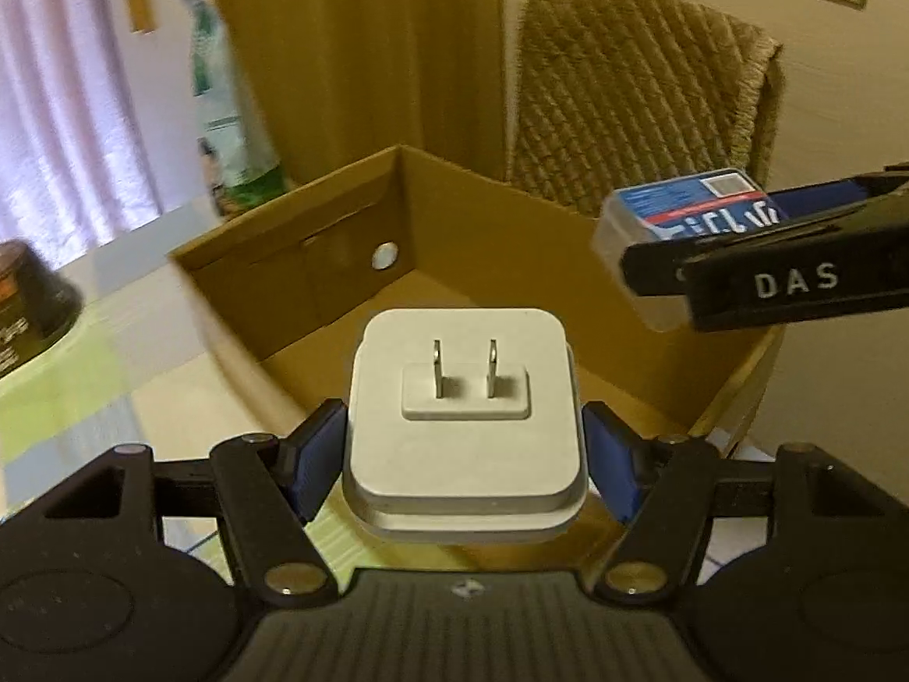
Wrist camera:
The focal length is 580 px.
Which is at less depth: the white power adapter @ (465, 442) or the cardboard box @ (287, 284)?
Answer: The white power adapter.
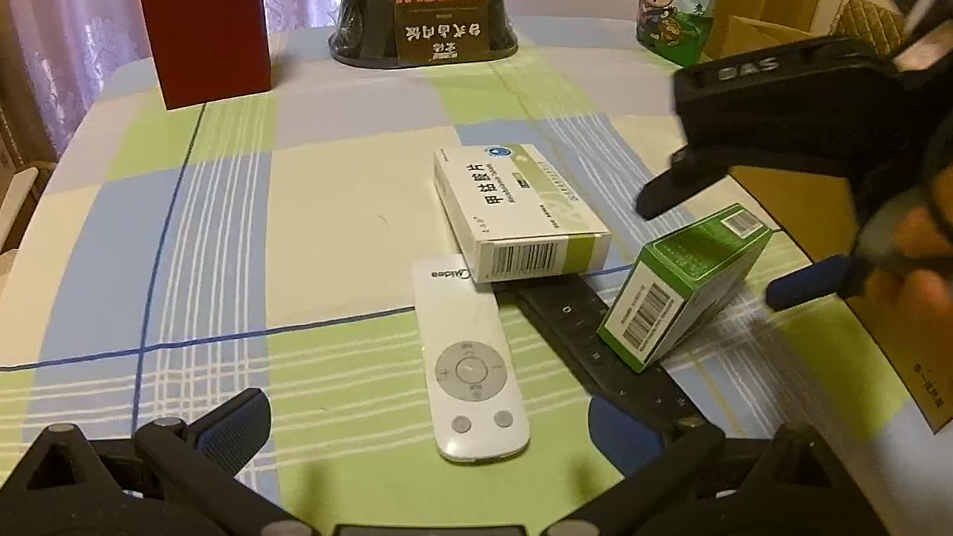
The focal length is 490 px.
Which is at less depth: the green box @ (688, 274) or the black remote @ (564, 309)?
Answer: The green box.
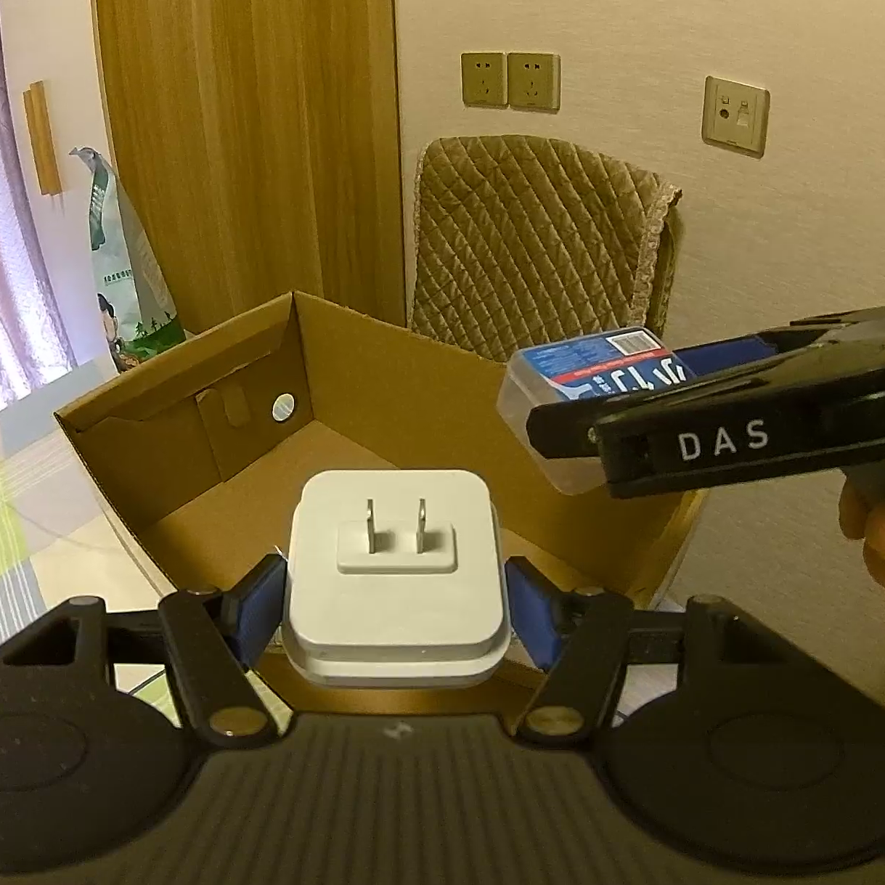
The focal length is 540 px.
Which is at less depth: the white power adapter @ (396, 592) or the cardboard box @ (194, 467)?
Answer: The white power adapter.
